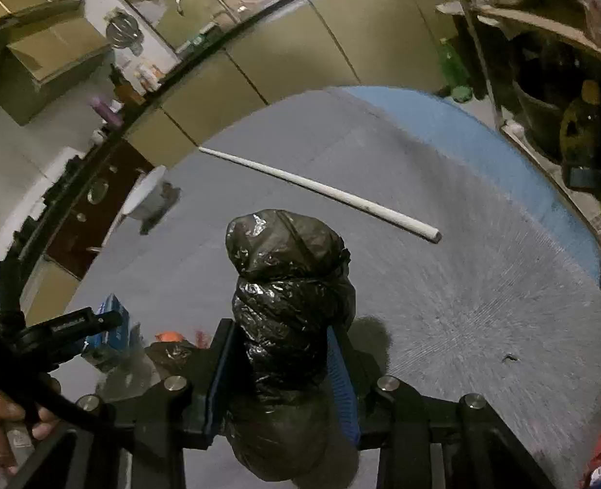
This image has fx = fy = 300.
From the viewpoint of this shot, is the spot at (223, 378) under 12 cm away? (yes/no)
Yes.
Not the pixel distance, the real one: how far is the spot at (62, 303) from the spot at (163, 217)? Round it.
Approximately 42 cm.
How far into the scene is the spot at (69, 248), counting from the camera? Round it.
Approximately 64 cm.
How far away does the spot at (221, 266) sit from the point where this was shot? Round it.
Approximately 31 cm.
